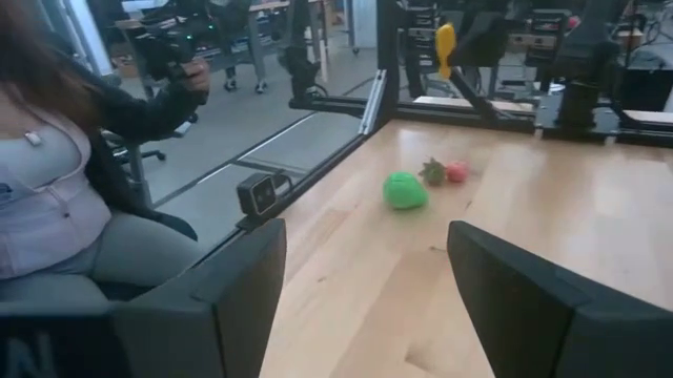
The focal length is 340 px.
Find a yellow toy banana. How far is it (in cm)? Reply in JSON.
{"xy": [445, 36], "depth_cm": 34.6}
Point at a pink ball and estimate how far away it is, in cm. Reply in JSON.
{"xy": [456, 168], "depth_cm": 51.2}
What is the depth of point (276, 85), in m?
4.72
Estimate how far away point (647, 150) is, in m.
0.55
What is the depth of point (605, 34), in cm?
52.3
